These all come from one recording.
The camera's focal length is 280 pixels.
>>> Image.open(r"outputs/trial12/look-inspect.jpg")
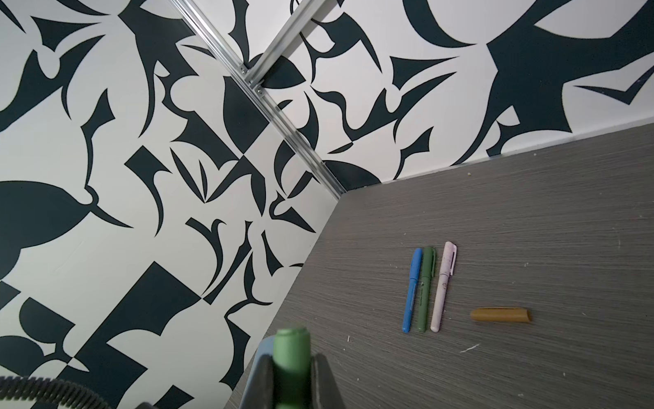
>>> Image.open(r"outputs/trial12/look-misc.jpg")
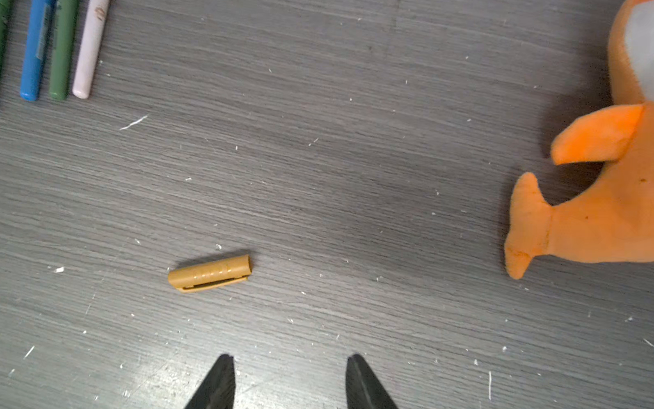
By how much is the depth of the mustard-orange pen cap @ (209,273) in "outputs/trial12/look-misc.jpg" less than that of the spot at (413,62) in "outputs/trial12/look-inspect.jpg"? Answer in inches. 13.8
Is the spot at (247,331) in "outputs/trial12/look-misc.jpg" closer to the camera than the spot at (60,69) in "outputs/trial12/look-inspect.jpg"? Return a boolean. True
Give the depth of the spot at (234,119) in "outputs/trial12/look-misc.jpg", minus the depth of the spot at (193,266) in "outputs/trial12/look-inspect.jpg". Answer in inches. -15.8
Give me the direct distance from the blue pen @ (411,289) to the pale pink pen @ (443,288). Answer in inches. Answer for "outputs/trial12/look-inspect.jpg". 1.9
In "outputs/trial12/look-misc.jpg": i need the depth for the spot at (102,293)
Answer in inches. 7.1
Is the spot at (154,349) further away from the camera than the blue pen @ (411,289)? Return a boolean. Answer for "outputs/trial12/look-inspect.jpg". True
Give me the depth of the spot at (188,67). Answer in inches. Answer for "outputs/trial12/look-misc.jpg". 8.2
